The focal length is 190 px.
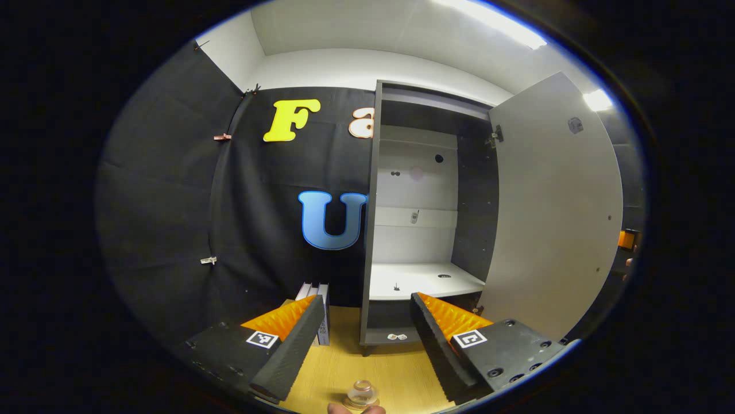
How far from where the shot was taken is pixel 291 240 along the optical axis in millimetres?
791

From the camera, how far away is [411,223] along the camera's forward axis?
666 millimetres

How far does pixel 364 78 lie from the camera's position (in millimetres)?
859

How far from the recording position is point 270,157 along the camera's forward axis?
782 millimetres

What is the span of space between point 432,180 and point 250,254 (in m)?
0.93

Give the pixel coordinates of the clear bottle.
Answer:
(360, 395)

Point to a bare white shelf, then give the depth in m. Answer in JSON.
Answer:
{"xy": [419, 280], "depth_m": 0.499}

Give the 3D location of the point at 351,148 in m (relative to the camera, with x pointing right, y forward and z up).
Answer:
(-0.072, 0.835, 0.331)

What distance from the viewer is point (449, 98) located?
413 millimetres

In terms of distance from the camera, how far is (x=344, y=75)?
84.5cm

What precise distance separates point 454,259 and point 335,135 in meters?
0.83

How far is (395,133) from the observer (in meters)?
0.68

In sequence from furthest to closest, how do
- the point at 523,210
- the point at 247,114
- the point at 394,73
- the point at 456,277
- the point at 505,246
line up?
the point at 394,73 → the point at 247,114 → the point at 456,277 → the point at 505,246 → the point at 523,210

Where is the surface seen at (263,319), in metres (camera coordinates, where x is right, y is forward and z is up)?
(-0.069, 0.087, -0.084)

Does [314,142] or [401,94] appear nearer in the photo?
[401,94]

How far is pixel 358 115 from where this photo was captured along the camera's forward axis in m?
0.85

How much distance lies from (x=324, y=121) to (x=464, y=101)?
0.67 metres

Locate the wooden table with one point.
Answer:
[339, 368]

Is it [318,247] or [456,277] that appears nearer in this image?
[456,277]

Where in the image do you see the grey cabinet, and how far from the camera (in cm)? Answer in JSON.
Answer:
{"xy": [428, 143], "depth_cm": 67.6}

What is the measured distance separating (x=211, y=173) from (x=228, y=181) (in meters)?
0.11
